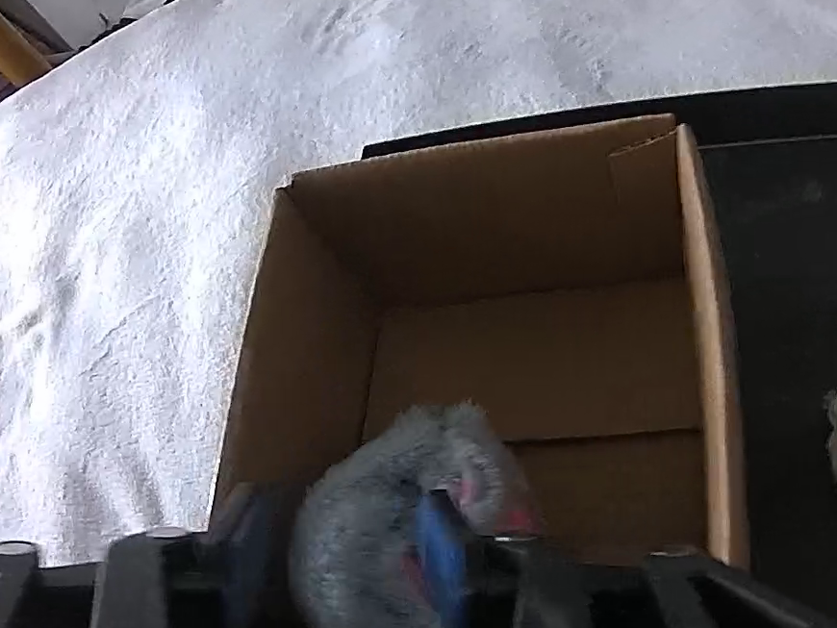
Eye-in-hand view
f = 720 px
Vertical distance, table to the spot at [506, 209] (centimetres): 7.2
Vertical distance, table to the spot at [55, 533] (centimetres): 0.0
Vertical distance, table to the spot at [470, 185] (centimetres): 8.7
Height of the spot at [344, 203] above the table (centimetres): 9.0
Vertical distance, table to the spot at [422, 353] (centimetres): 1.6
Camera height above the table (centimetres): 25.6
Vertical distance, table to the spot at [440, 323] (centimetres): 1.6
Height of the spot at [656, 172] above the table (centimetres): 7.8
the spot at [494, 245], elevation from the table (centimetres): 5.3
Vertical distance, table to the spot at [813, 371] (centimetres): 0.0
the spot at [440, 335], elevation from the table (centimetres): 1.6
